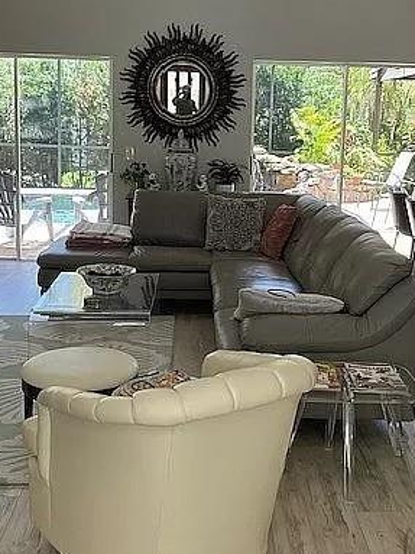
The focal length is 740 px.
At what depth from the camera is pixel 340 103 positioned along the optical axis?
733 centimetres

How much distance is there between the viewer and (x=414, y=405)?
120 inches

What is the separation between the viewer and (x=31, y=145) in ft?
24.5

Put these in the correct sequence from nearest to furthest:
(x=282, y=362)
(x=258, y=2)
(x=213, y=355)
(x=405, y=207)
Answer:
(x=282, y=362) → (x=213, y=355) → (x=405, y=207) → (x=258, y=2)

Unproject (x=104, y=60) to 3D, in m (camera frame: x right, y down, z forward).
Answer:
(-1.02, -2.16, 7.20)

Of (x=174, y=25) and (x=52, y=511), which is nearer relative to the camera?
(x=52, y=511)

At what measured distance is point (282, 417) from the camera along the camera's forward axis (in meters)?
2.21

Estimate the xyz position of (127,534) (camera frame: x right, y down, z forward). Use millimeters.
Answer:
(-231, 748, 2207)

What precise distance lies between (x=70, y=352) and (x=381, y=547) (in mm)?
1568

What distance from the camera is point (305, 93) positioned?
731 cm

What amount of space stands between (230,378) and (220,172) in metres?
5.39

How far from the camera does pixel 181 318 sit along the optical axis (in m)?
5.53

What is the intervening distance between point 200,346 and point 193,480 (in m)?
2.78

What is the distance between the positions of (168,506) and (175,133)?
552 centimetres

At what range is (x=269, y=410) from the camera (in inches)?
84.5

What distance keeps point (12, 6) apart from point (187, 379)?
5779 mm

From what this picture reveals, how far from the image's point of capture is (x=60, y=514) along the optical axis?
238 cm

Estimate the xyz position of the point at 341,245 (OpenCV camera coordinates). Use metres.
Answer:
(0.81, -0.19, 4.40)

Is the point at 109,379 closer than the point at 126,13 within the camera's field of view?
Yes

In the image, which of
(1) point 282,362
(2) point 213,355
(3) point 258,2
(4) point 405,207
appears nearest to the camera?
(1) point 282,362

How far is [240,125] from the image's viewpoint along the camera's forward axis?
7272mm

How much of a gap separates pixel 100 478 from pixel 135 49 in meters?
5.65
